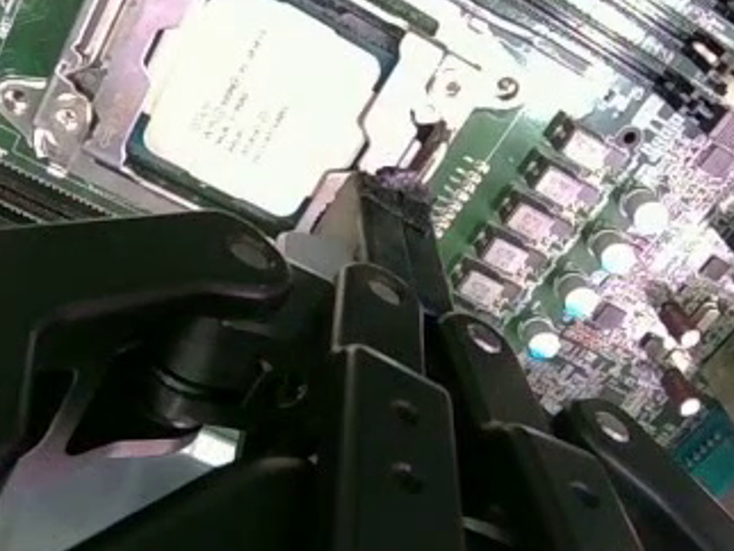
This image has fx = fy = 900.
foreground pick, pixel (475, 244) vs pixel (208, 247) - Pixel (208, 247).
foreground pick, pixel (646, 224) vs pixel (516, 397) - Pixel (516, 397).
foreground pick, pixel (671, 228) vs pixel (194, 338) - Pixel (194, 338).
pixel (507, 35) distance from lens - 19.7 cm.
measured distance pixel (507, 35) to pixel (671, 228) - 6.5 cm.
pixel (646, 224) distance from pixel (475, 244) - 3.9 cm.
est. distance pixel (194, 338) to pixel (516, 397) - 4.1 cm.
